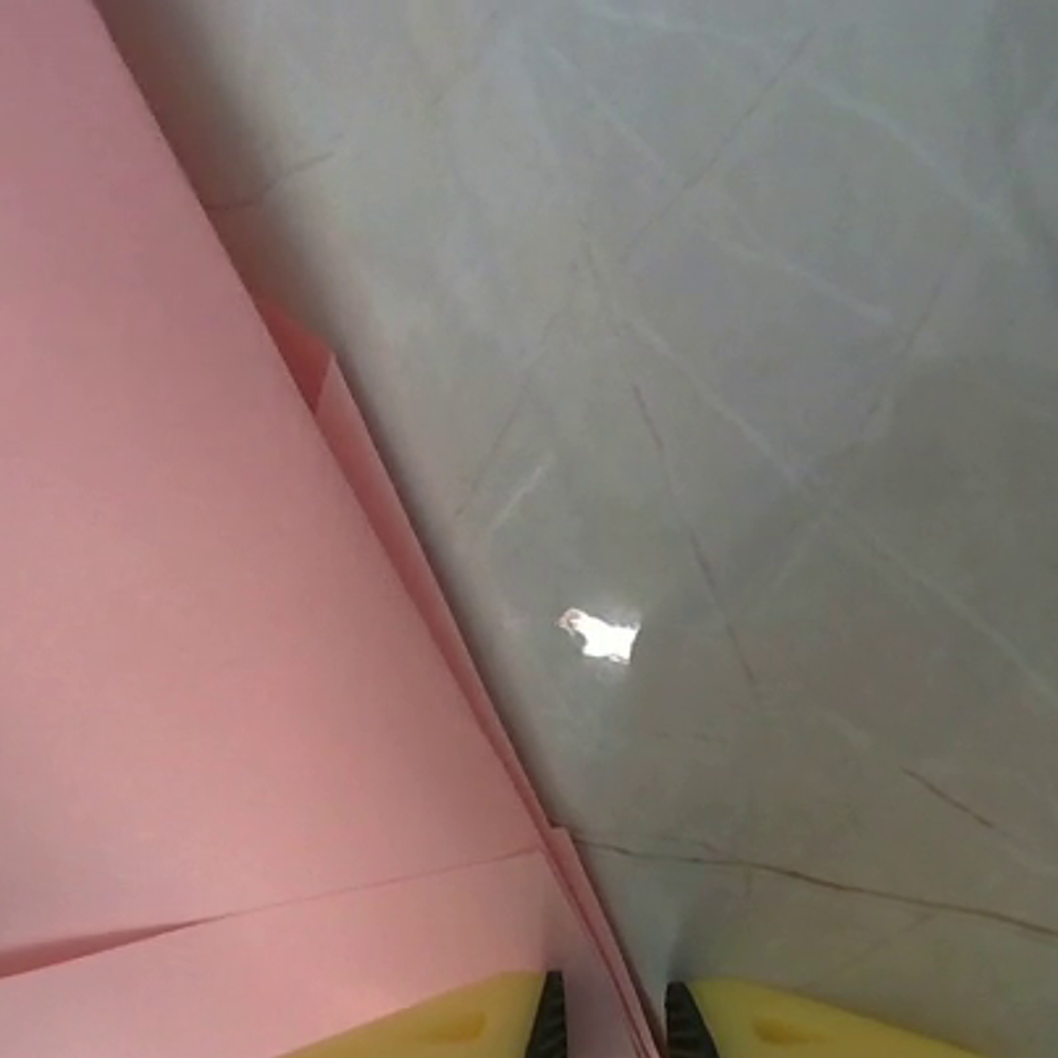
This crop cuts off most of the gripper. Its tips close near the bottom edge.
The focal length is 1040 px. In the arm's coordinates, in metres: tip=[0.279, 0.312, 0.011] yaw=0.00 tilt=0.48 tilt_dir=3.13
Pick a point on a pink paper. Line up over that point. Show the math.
Pink paper: pixel (90, 1038)
Going straight down, the gripper lands at: (623, 1022)
Error right in the image ≈ -0.070 m
Error up in the image ≈ -0.028 m
Image right, in the arm's axes = (cos(yaw), sin(yaw)) = (cos(0.00), sin(0.00)) = (1.000, 0.000)
Image up, in the arm's axes = (-sin(yaw), cos(yaw)) = (0.000, 1.000)
Move = error right × image right + error up × image up = -0.070 × (1.000, 0.000) + (-0.028) × (0.000, 1.000) = (-0.070, -0.028) m
New position = tip + move = (0.279, 0.312) + (-0.070, -0.028) = (0.209, 0.284) m
Distance to move = √((-0.070)² + (-0.028)²) = 0.075 m
Lined up to begin with (within 0.02 m)? 0.075 ≥ 0.02, so no
